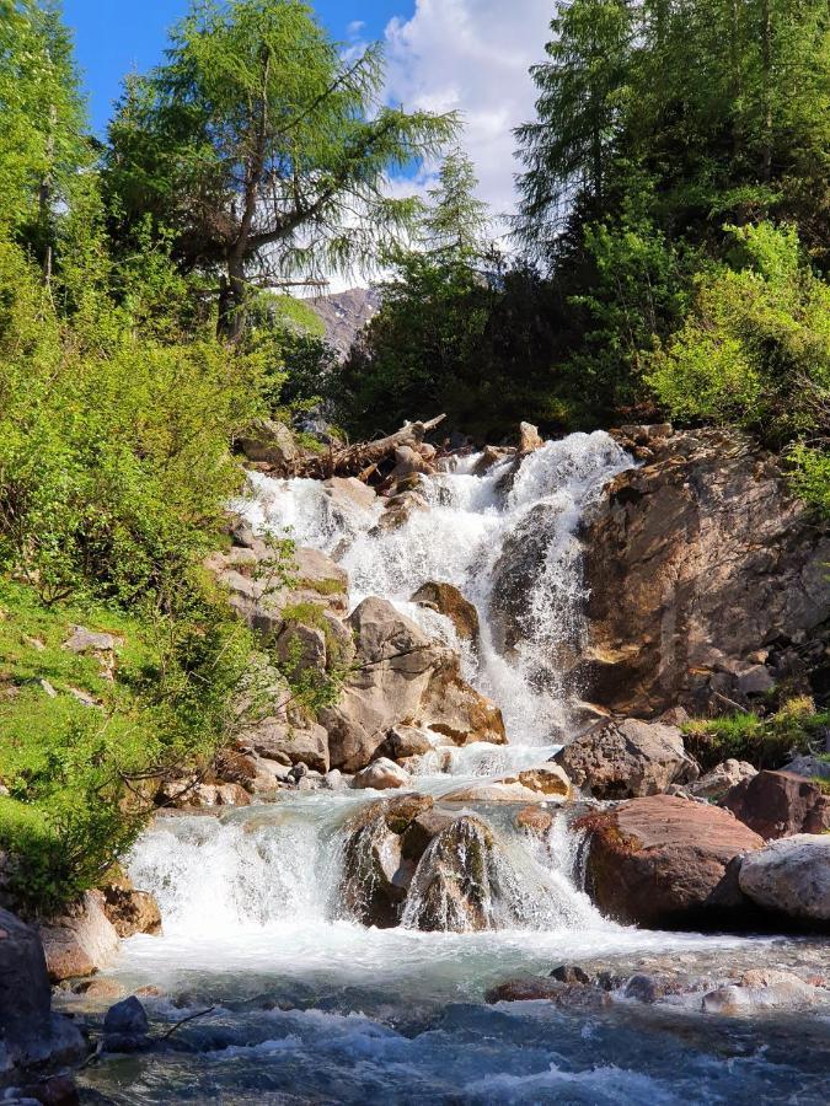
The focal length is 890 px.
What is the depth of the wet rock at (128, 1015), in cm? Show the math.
Edge pixels: (103, 1021), (148, 1021)
Physical size ≈ 29.3 cm
Size in the image = 148 - 103 = 45 px
Distance = focal length * physical size / size in the image = 890 * 29.3 / 45 = 579.5 cm
